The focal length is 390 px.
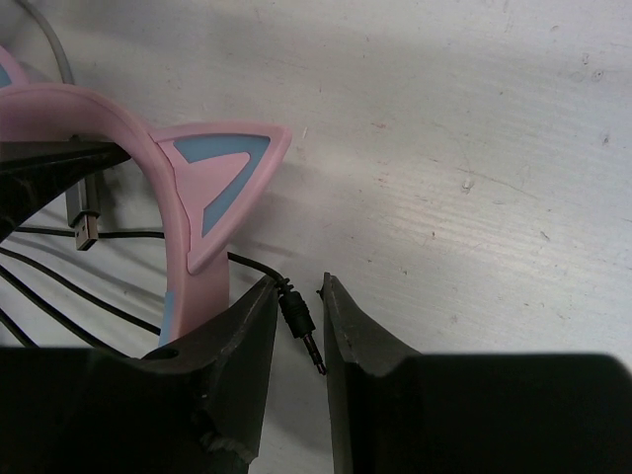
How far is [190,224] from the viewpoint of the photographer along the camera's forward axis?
0.122m

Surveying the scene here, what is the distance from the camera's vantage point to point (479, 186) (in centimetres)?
14.0

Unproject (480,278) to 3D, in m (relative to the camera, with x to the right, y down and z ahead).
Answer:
(0.059, 0.013, 0.138)

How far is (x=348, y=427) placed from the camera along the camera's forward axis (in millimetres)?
66

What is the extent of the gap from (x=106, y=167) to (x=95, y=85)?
67mm

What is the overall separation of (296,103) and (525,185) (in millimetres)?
93

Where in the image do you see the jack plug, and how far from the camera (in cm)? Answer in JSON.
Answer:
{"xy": [303, 331], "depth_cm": 14.5}

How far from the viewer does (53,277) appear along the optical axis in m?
0.183

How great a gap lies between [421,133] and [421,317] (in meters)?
0.069

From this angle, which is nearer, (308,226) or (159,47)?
(308,226)

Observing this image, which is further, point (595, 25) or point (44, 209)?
point (44, 209)

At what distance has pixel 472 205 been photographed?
140 millimetres

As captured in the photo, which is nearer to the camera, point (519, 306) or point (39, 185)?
point (39, 185)

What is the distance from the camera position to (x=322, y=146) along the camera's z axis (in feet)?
0.508

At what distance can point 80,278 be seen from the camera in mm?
180

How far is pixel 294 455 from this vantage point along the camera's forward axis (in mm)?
151

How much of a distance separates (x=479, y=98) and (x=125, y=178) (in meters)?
0.154

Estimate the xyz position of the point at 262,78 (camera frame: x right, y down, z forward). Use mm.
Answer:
(-23, -69, 163)
